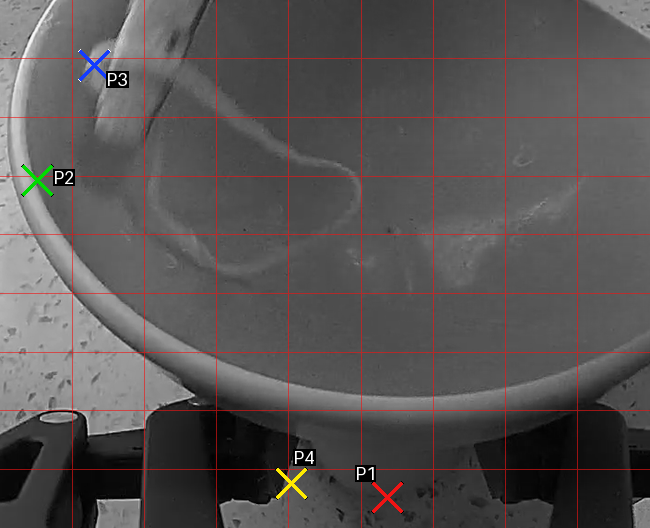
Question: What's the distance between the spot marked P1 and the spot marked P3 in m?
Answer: 0.119

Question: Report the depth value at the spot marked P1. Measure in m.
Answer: 0.162

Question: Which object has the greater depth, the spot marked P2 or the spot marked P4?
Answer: spot marked P4

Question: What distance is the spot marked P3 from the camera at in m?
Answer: 0.132

